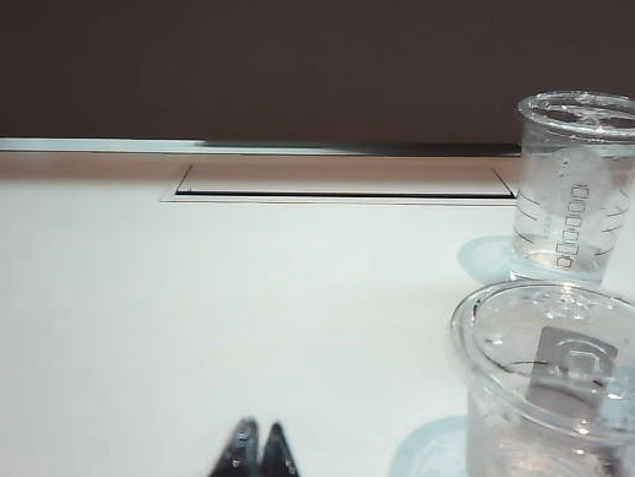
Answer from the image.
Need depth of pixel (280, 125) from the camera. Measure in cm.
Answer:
69.9 cm
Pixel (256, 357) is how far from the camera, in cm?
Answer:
37.8 cm
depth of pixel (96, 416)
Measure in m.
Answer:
0.332 m
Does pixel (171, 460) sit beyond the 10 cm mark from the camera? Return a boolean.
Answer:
true
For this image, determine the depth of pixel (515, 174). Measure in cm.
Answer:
68.3 cm
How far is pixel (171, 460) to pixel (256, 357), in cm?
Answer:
9.2 cm
